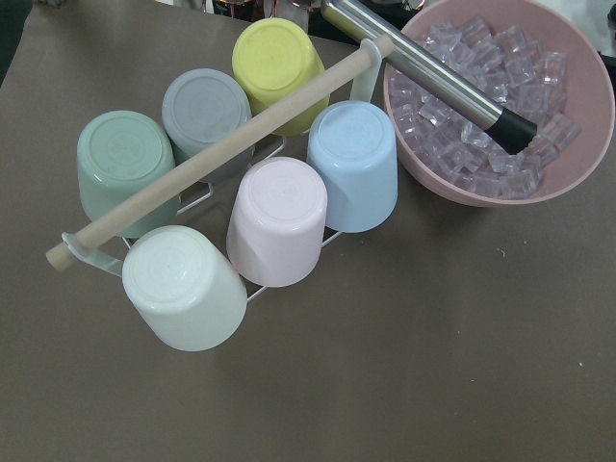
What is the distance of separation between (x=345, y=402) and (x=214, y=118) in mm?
270

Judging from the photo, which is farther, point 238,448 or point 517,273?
point 517,273

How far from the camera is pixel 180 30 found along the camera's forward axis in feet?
1.561

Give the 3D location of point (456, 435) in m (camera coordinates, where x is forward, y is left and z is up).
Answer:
(0.402, -0.133, -0.181)

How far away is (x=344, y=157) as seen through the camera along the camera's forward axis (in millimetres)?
287

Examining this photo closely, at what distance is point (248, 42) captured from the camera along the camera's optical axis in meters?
0.301

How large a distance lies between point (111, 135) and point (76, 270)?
0.189 m

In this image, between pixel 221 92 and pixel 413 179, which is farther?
pixel 413 179

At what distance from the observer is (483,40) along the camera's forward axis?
1.372 ft

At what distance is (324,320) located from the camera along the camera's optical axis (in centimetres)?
41.8

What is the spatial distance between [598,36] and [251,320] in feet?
2.024

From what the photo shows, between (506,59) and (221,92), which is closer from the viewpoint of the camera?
(221,92)

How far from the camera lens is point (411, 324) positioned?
421 mm

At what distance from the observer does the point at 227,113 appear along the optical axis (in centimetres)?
29.5

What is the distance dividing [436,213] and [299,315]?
16.9 centimetres

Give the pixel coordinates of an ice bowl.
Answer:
(491,96)

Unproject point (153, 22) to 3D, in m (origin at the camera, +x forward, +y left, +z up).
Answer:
(0.476, 0.165, 0.225)

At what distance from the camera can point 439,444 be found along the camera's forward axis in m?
0.399
